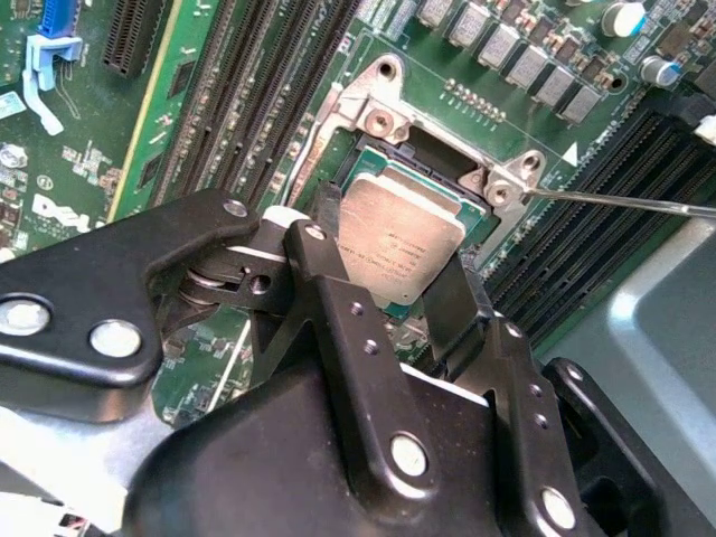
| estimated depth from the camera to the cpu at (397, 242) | 14.7 cm. |
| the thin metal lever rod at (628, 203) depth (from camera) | 11.1 cm. |
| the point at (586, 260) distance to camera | 16.3 cm. |
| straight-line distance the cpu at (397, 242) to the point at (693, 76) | 9.9 cm. |
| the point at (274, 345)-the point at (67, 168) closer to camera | The point at (274, 345). |
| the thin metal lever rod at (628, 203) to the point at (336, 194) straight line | 8.0 cm. |
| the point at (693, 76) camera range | 12.8 cm. |
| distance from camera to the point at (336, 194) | 13.8 cm. |
